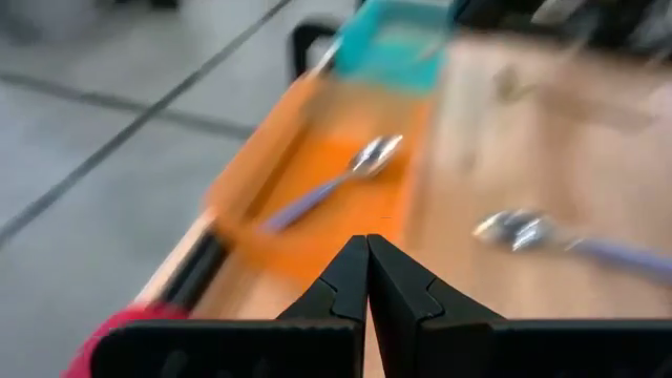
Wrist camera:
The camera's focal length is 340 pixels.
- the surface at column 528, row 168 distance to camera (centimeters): 34.2
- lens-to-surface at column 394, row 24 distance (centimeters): 53.0
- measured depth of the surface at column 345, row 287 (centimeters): 6.9
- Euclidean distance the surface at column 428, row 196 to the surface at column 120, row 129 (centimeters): 195.7
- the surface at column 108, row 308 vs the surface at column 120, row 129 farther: surface at column 120, row 129
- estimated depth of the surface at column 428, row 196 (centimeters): 31.5
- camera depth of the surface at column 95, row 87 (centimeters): 208.4
